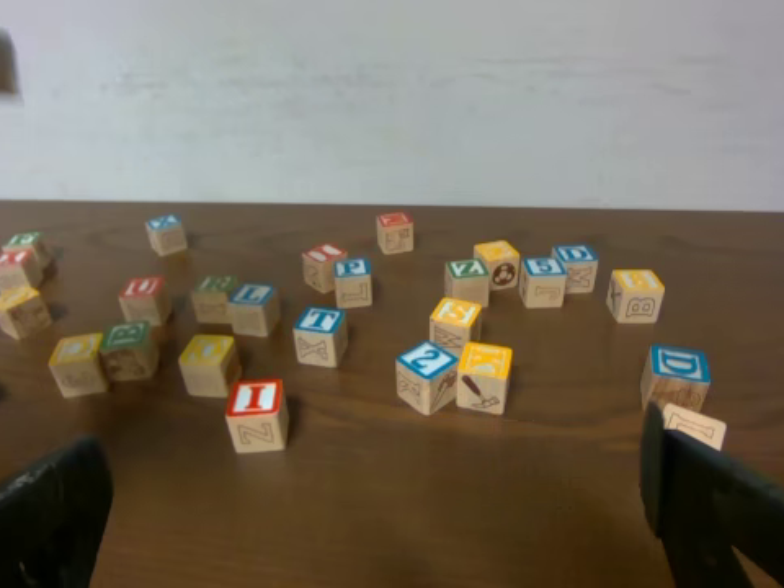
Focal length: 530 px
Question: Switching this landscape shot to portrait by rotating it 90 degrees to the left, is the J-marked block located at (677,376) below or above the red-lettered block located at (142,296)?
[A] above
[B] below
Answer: A

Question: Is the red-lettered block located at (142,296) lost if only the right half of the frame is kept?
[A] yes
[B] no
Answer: A

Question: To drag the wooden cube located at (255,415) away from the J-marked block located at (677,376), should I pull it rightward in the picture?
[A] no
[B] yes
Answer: A

